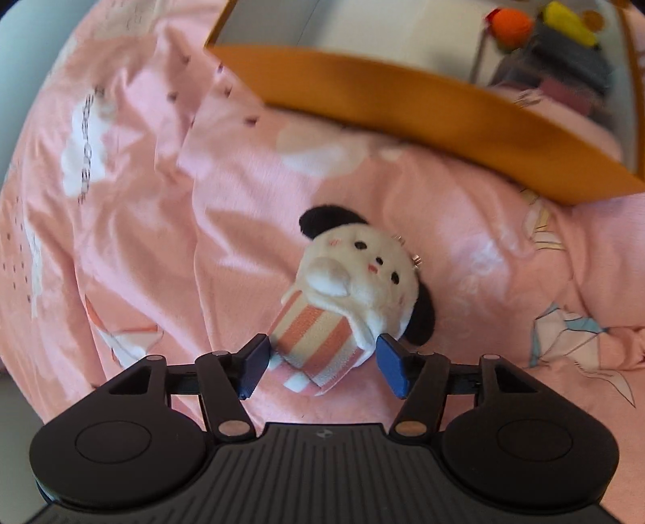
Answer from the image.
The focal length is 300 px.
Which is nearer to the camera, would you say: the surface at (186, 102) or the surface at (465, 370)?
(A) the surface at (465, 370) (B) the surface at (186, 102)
A
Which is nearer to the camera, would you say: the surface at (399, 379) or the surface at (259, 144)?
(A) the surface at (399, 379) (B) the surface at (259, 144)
A
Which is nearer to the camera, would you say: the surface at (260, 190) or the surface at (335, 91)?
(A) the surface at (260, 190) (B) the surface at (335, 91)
B
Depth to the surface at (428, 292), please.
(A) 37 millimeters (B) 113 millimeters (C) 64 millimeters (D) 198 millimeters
D
